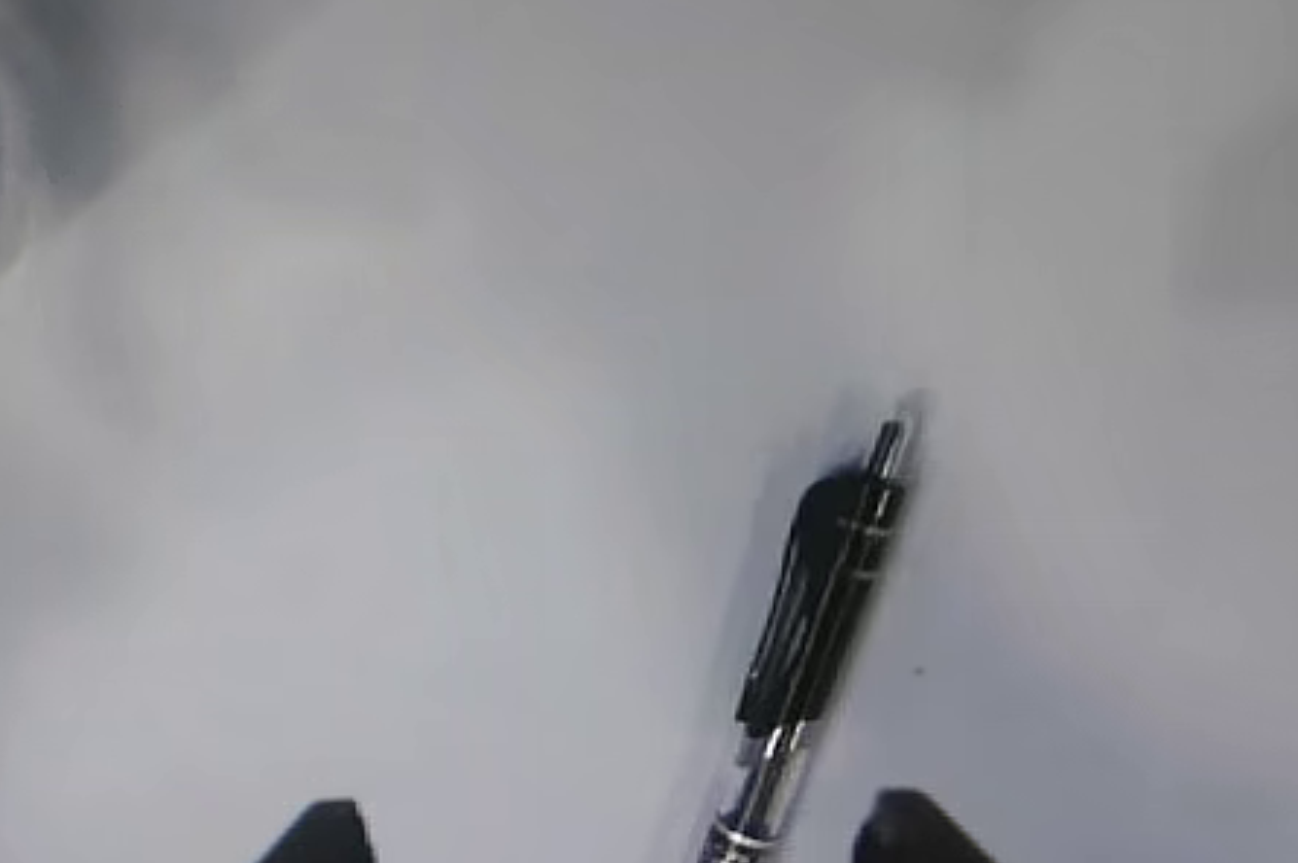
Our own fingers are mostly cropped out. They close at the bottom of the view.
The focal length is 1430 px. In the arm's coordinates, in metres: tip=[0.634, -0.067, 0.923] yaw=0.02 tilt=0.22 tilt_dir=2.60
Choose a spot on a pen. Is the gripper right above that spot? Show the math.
Pen: pixel (847, 520)
Where the gripper would land: (730, 459)
Error right in the image ≈ 0.020 m
Error up in the image ≈ -0.006 m
Image right, in the arm's axes = (cos(yaw), sin(yaw)) = (cos(0.02), sin(0.02)) = (1.000, 0.020)
Image up, in the arm's axes = (-sin(yaw), cos(yaw)) = (-0.020, 1.000)
Move = error right × image right + error up × image up = 0.020 × (1.000, 0.020) + (-0.006) × (-0.020, 1.000) = (0.020, -0.006) m
Goal = tip + move = (0.634, -0.067) + (0.020, -0.006) = (0.654, -0.073) m
Distance to move = √(0.020² + (-0.006)²) = 0.021 m
Lined up (within 0.02 m)? 0.021 ≥ 0.02, so no
